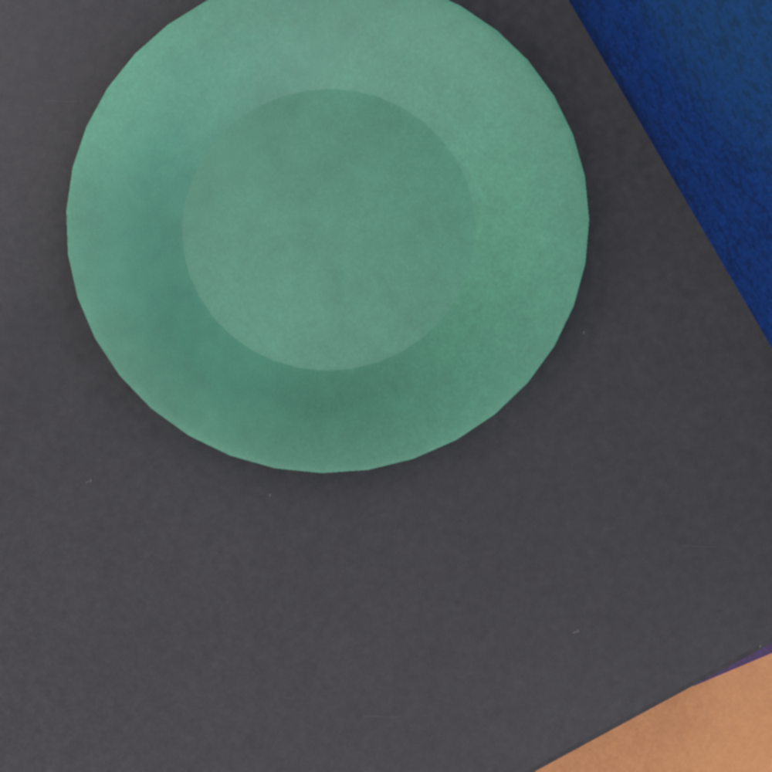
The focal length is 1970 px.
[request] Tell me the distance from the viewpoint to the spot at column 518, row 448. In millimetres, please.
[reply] 856
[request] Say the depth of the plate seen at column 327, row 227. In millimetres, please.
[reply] 873
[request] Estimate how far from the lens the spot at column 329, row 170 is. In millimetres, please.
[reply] 879
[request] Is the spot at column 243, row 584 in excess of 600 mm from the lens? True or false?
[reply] True.
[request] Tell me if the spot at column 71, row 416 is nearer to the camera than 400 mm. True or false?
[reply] False.
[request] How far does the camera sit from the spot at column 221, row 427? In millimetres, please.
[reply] 838
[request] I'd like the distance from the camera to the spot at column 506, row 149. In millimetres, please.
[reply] 873
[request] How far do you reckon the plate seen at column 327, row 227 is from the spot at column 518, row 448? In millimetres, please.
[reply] 129
